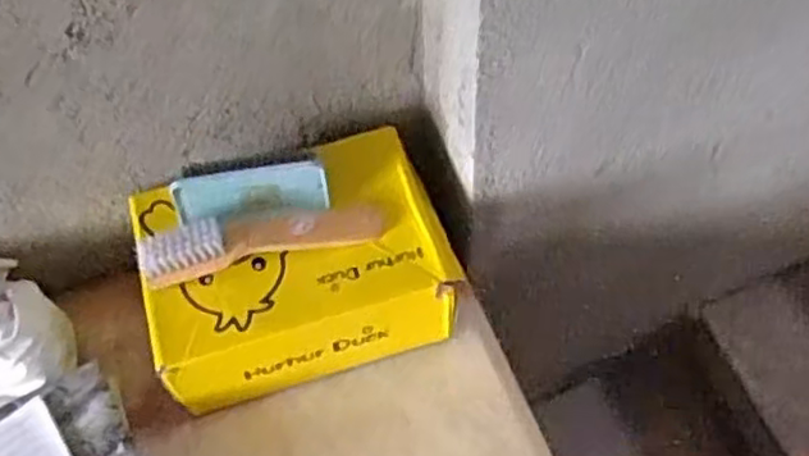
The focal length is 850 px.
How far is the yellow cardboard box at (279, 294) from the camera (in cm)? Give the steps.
Edge pixels: (145, 313), (441, 224)
Real size across the line of sight ≈ 27.4 cm
Size in the image = √((441 − 145)² + (313 − 224)²) = 309 px
Distance = focal length × real size / size in the image = 850 × 27.4 / 309 = 75.4 cm
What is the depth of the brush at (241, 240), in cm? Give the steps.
Edge pixels: (138, 264), (383, 209)
Real size across the line of sight ≈ 21.2 cm
Size in the image = √((383 − 138)² + (264 − 209)²) = 251 px
Distance = focal length × real size / size in the image = 850 × 21.2 / 251 = 71.8 cm
